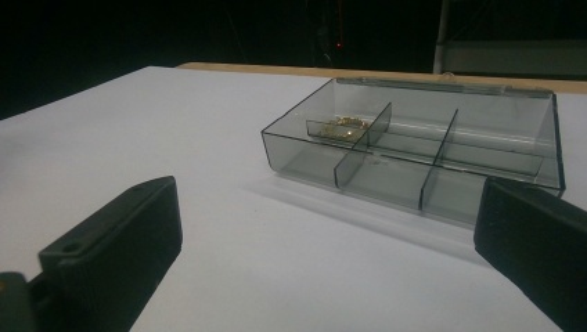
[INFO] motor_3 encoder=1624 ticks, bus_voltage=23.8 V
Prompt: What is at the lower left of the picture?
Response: It is a dark gripper finger.

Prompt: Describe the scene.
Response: A clear, grey-tinted plastic box with several compartments sits on a white surface, with something small and gold-coloured in one of its back compartments. Two dark gripper fingers reach in from the left and right edges. The background is mostly dark.

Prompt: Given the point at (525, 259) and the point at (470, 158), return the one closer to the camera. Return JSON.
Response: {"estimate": "point at (525, 259)"}

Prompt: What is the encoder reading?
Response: The encoder reading is 1624 ticks.

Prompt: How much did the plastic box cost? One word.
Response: Unknown

